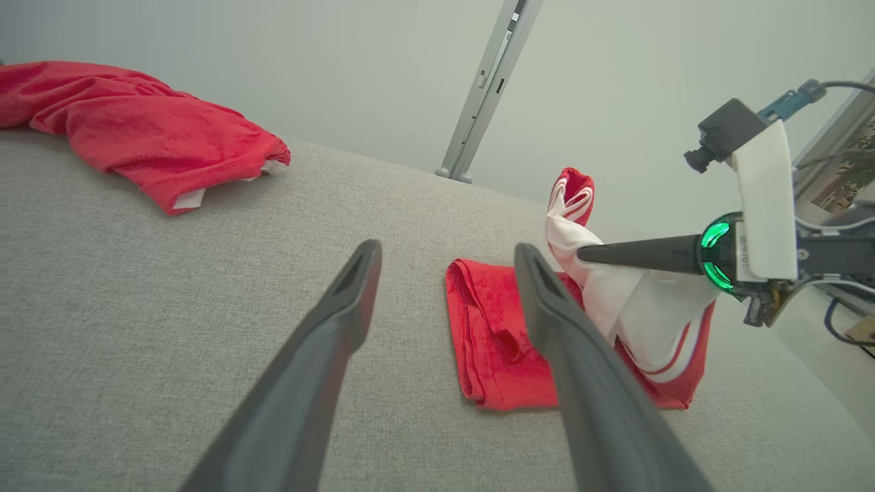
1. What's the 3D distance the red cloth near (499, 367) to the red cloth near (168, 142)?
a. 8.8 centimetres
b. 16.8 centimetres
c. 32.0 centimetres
c.
